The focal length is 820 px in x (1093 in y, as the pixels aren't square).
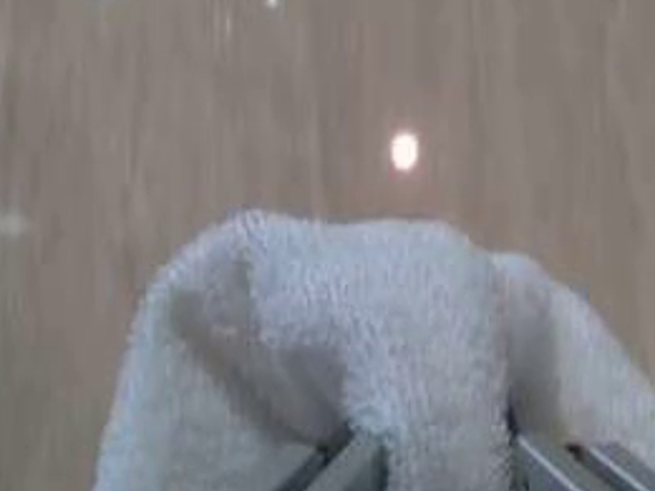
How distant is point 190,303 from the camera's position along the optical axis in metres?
0.198

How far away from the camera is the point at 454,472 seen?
172 mm

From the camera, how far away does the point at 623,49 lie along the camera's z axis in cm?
33.8

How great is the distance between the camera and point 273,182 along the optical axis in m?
0.368

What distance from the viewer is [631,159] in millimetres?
336

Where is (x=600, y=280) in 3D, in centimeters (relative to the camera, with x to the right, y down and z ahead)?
(11.5, 1.1, 34.2)

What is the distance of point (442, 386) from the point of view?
0.178m

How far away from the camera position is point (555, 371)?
20.6 centimetres

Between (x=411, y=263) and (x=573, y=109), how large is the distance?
180mm

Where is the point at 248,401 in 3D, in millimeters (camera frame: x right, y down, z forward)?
(-19, 27, 197)

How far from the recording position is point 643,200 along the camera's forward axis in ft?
1.096

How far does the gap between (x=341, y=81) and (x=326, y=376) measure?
0.187m

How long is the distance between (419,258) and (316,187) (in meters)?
0.175

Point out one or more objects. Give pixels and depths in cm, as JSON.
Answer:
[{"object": "towel", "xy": [338, 323], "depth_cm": 18.8}]

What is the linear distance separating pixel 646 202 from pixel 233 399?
0.692ft
